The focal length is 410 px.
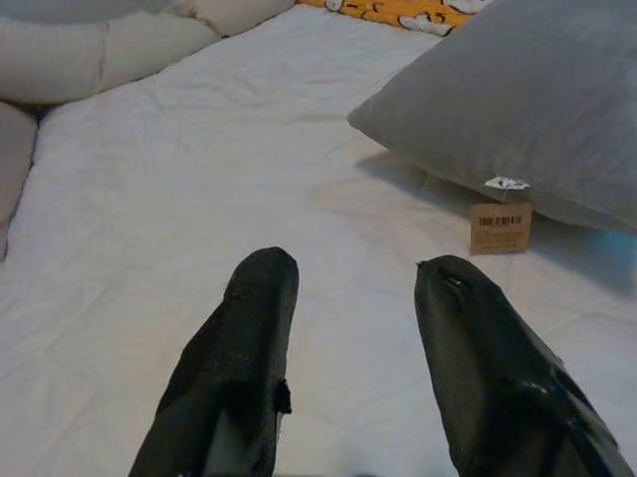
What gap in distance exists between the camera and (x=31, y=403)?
0.326 meters

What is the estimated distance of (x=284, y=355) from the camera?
0.078 meters

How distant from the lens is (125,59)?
2.834ft

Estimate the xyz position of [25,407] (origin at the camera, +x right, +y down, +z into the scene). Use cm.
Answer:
(-24.0, 13.7, 32.5)

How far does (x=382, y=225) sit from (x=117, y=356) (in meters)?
0.258

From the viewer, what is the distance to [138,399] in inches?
12.02

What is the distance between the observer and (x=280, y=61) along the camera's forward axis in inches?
29.80

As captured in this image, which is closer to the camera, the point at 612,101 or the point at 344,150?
the point at 612,101

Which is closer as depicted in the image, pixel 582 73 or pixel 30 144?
pixel 582 73

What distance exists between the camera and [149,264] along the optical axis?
418mm

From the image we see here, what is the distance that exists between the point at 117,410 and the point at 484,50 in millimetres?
390

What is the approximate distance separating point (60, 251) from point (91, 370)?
0.677 ft

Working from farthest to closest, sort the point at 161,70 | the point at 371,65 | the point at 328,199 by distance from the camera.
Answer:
the point at 161,70 > the point at 371,65 > the point at 328,199

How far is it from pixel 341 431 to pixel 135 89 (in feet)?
2.722

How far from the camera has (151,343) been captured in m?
0.341

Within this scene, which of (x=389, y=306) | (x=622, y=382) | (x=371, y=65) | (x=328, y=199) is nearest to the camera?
(x=622, y=382)

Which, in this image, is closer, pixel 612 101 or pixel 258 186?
pixel 612 101

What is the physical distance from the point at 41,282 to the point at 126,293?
0.415 feet

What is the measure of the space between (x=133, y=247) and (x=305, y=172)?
8.21 inches

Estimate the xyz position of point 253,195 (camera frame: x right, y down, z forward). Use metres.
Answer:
(-0.079, -0.050, 0.463)

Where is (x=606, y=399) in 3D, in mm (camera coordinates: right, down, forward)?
(165, 94, 235)

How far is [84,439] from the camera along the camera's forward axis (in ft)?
0.959

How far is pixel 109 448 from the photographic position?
0.283 meters
